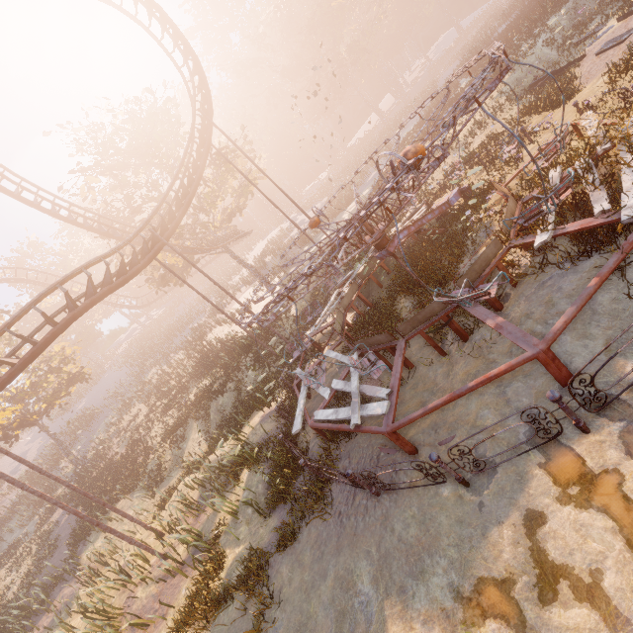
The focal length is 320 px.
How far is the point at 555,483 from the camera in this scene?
4516 millimetres

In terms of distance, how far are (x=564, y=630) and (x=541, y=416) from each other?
2.71 m

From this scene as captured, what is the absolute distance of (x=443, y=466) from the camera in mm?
5207

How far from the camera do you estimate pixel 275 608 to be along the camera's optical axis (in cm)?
675

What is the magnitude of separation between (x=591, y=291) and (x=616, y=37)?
637 inches

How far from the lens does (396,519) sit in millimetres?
6020

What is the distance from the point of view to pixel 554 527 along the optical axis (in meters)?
4.20

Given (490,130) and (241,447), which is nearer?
(241,447)

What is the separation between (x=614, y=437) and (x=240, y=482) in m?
11.2

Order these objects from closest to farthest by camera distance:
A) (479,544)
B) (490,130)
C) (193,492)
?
1. (479,544)
2. (193,492)
3. (490,130)

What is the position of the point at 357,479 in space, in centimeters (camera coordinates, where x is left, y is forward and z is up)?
(-84, 648, -333)

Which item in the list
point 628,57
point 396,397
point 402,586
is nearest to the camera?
point 402,586

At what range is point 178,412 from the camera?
25281mm

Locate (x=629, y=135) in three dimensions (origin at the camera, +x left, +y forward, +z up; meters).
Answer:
(-6.44, 6.51, 3.73)

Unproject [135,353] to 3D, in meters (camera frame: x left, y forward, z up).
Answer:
(27.74, 48.38, -5.67)

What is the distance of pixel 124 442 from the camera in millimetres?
28188

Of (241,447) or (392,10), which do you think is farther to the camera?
(392,10)

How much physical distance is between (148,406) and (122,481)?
987 cm

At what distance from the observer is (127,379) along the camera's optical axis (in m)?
43.1

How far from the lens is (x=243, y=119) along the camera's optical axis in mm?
53094

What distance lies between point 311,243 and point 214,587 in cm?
3190

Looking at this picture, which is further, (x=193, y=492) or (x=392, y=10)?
(x=392, y=10)

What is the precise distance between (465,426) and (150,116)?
101 ft
